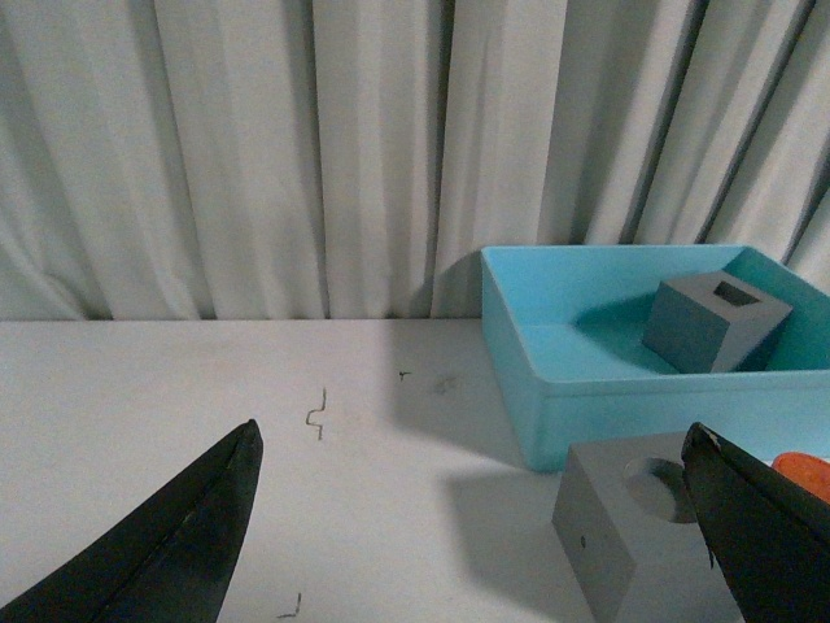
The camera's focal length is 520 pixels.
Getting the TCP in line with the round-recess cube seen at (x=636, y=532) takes 0.115 m to the right and 0.177 m down.
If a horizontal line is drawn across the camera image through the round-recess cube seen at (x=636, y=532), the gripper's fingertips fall above it.
